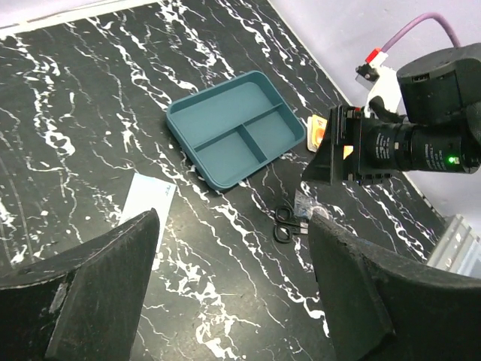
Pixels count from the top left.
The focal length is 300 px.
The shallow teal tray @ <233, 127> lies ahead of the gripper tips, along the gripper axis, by 29.4 centimetres.
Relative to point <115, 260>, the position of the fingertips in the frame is higher.
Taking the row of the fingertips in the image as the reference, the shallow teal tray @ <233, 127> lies above it.
